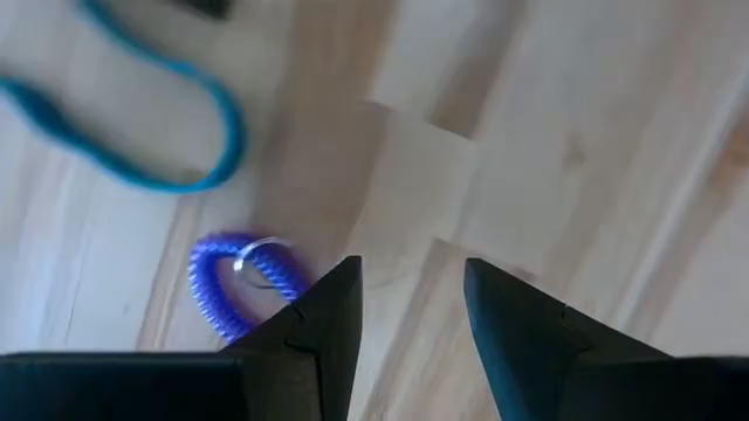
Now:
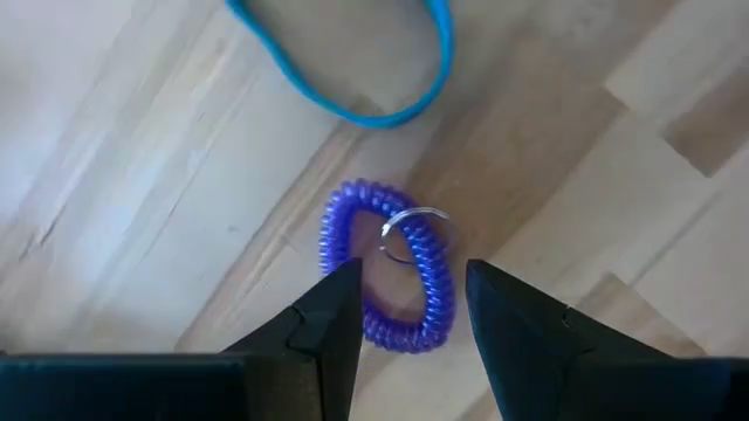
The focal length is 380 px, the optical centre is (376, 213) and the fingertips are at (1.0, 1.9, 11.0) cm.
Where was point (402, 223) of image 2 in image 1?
[250, 256]
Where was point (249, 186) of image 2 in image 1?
[128, 269]
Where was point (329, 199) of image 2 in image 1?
[191, 257]
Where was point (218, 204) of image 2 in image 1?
[108, 292]
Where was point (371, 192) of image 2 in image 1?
[222, 240]
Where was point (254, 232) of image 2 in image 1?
[146, 304]
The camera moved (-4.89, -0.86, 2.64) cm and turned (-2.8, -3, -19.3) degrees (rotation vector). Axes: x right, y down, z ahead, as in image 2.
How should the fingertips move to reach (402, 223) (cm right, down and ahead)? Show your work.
Same point in image 1: (250, 256)
Lens distortion: small
Without the rotation = (250, 256) rotated by (2.8, 3, 19.3) degrees = (268, 197)
Shift in x = 268 - 402 = -134 px
Pixels from centre = 268 - 376 = -108 px
Depth = (focal length · move right - pixels from centre · move ahead) / shift = (380 · (-4.89) - (-108) · 2.64) / (-134) = (-1858.2 - (-285.12)) / (-134) = -1573.08 / (-134) = 11.7 cm
Right of the camera = (x - centre x) · depth / focal length = (402 - 376) · 11.7 / 380 = 0.8 cm
Down from the camera = (y - centre y) · depth / focal length = (223 - 213) · 11.7 / 380 = 0.3 cm
From the fingertips = (right, down, depth) - fingertips = (0.8, 0.3, 11.7) - (1.0, 1.9, 11.0) = (-0.2, -1.6, 0.7) cm
Between the fingers? maybe
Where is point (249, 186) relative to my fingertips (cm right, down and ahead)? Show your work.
Same point in image 1: (128, 269)
Lens distortion: small
Without the rotation = (128, 269) rotated by (2.8, 3, 19.3) degrees = (154, 170)
Shift in x = 154 - 249 = -95 px
Pixels from centre = 154 - 376 = -222 px
Depth = (focal length · move right - pixels from centre · move ahead) / shift = (380 · (-4.89) - (-222) · 2.64) / (-95) = (-1858.2 - (-586.08)) / (-95) = -1272.12 / (-95) = 13.4 cm
Right of the camera = (x - centre x) · depth / focal length = (249 - 376) · 13.4 / 380 = -4.5 cm
Down from the camera = (y - centre y) · depth / focal length = (186 - 213) · 13.4 / 380 = -1.0 cm
From the fingertips = (right, down, depth) - fingertips = (-4.5, -1.0, 13.4) - (1.0, 1.9, 11.0) = (-5.5, -2.9, 2.4) cm
Between the fingers? no
